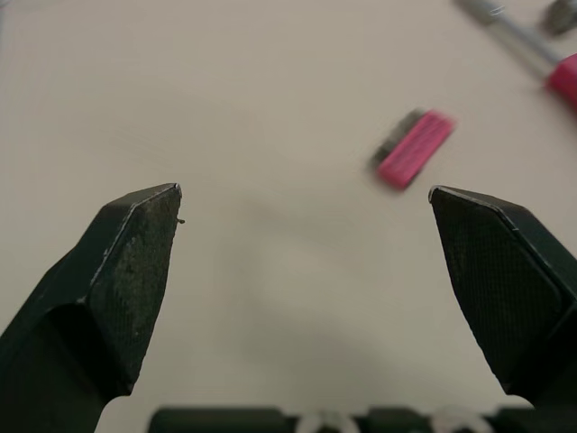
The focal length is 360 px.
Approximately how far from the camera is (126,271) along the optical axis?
64 mm

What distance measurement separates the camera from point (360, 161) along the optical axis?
18.4 centimetres

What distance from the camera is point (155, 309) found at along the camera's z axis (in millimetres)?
77

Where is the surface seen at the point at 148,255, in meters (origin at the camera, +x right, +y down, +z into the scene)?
(-0.029, 0.008, 0.073)

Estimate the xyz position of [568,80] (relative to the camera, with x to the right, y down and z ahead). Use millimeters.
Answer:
(149, -72, 186)

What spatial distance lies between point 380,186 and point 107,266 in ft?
0.46

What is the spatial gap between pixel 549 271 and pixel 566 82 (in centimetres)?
18.6

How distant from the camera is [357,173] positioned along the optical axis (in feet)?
0.59

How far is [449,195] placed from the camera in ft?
0.29

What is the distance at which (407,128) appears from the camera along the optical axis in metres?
0.19

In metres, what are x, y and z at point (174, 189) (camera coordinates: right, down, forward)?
(-0.031, -0.007, 0.095)

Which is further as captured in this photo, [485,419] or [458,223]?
[458,223]

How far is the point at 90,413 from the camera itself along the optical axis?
0.196 feet

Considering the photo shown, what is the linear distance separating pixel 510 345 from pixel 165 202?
0.08 metres

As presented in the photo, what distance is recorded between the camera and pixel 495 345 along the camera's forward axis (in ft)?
0.23

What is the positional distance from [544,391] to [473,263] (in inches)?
1.03

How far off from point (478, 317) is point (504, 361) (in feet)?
0.03

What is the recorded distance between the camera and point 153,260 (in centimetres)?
7.7

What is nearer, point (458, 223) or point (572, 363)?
point (572, 363)
